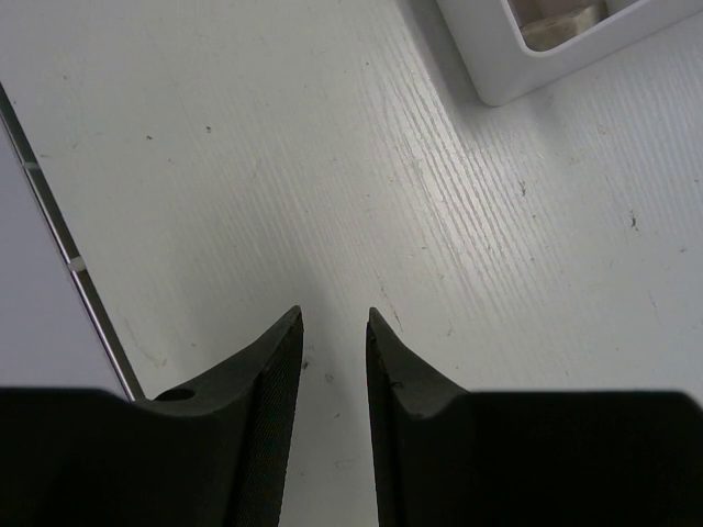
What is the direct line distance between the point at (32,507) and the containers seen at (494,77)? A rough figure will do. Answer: The direct distance between the point at (32,507) and the containers seen at (494,77) works out to 9 inches.
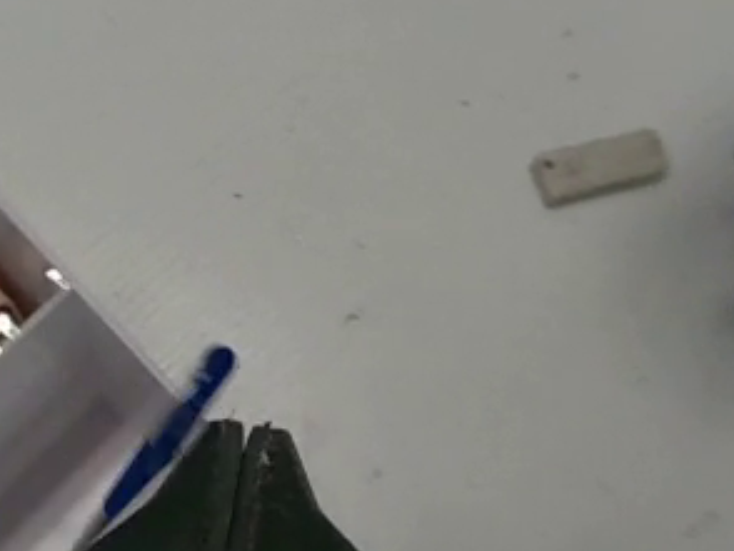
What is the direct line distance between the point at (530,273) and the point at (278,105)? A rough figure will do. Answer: The direct distance between the point at (530,273) and the point at (278,105) works out to 5 inches.
